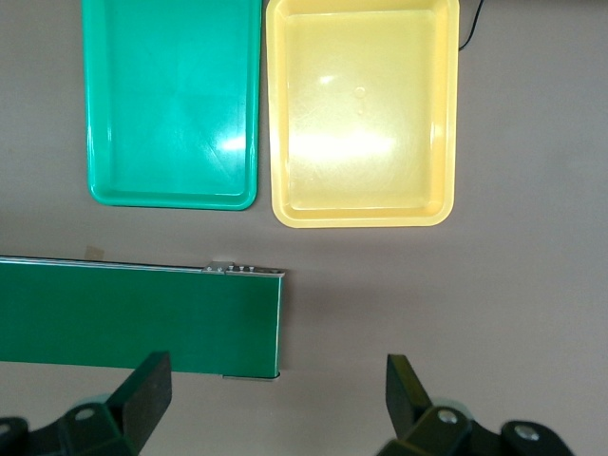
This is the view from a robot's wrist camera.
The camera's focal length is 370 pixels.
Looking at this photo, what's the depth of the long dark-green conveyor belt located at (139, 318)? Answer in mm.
524

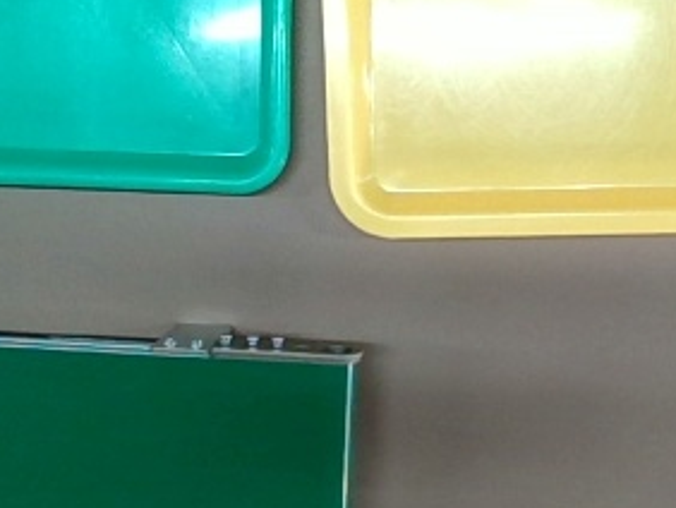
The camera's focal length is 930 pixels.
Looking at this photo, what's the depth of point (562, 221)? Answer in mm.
531

